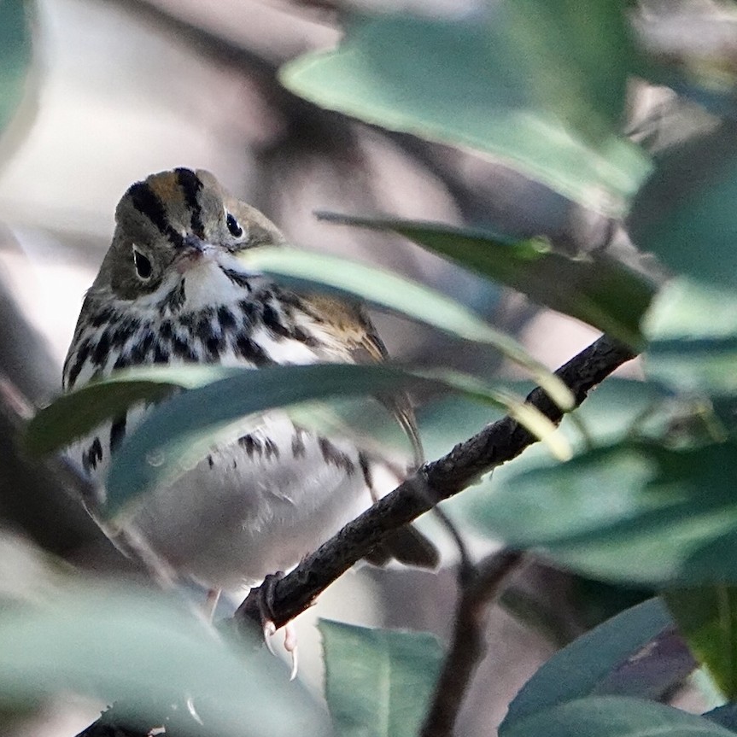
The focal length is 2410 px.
- Where along the depth axis is the blurred leaf seen at (269, 391), counting from the camera (cm)? Number only.
= 43.6
- Could you estimate how far the out-of-focus leaf in foreground seen at (536, 271) is from the camera (cm)? Number only.
= 43.8
- Please compute the straight-line distance between the blurred leaf seen at (269, 391) and the dark branch seen at (429, 490). (in cm) Number only.
= 7.1
- Depth estimate for the dark branch seen at (429, 490), please. (in cm) Number only.
= 49.4
